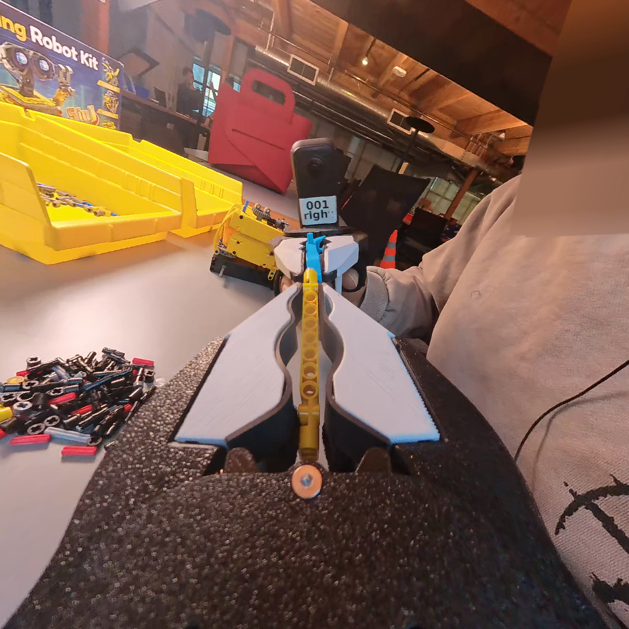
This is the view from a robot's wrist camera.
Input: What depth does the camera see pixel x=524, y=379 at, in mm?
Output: 207mm
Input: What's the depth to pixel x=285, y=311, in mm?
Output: 110mm
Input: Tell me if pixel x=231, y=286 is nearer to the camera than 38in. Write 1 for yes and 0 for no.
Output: 1
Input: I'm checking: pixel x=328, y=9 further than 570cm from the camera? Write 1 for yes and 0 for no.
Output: 0
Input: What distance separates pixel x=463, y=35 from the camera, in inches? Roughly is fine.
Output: 117in
